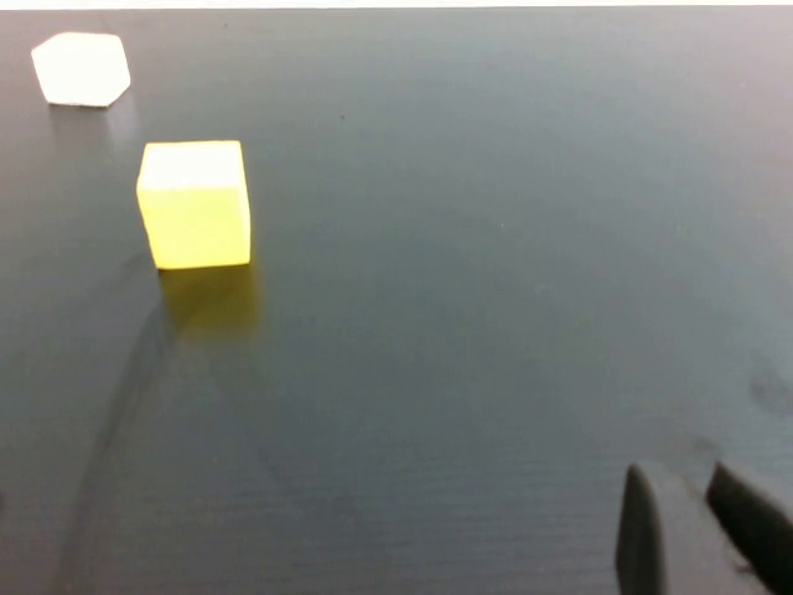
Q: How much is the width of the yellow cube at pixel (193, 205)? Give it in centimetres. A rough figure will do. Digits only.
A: 4
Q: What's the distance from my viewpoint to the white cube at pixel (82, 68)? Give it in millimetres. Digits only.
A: 344
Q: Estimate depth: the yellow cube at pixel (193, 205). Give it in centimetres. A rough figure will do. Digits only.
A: 24
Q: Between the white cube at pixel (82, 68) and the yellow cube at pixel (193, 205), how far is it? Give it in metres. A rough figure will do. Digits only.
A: 0.15
